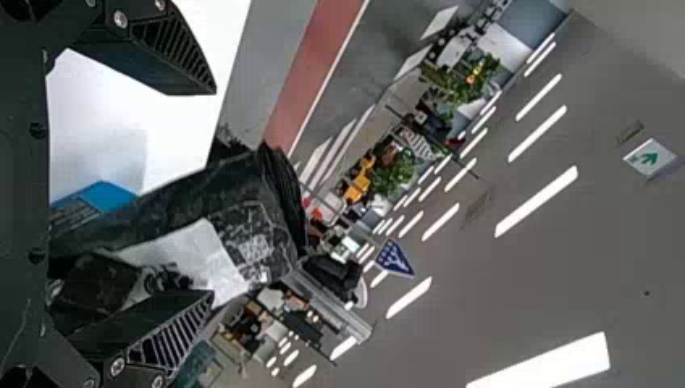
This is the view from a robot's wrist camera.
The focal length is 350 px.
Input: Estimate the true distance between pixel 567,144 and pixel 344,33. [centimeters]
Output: Roughly 344 cm.
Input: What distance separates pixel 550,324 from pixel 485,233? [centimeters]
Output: Roughly 249 cm.
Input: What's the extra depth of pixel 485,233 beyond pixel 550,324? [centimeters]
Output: Roughly 241 cm.
